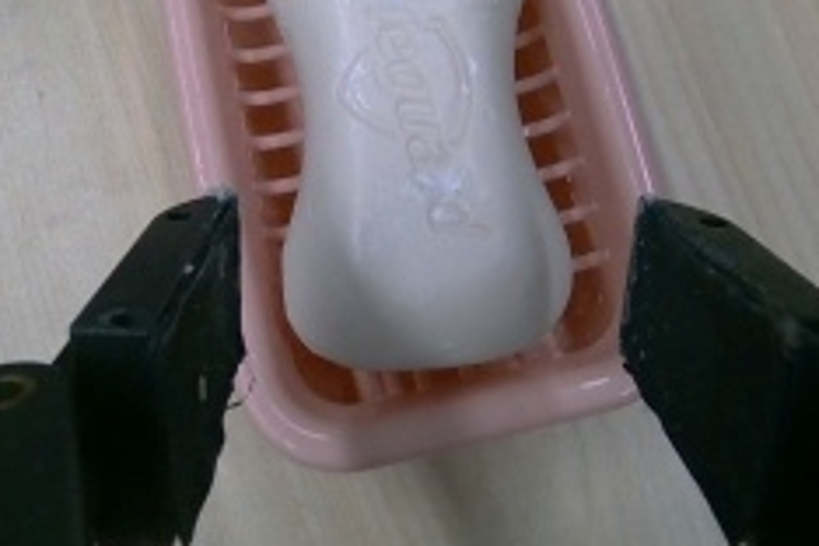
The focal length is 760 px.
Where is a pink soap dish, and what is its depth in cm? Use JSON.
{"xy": [348, 418], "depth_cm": 13.4}
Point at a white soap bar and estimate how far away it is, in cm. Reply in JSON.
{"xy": [425, 250], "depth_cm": 12.4}
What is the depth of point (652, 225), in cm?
9.2
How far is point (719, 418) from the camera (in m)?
0.08
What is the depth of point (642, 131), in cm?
14.6
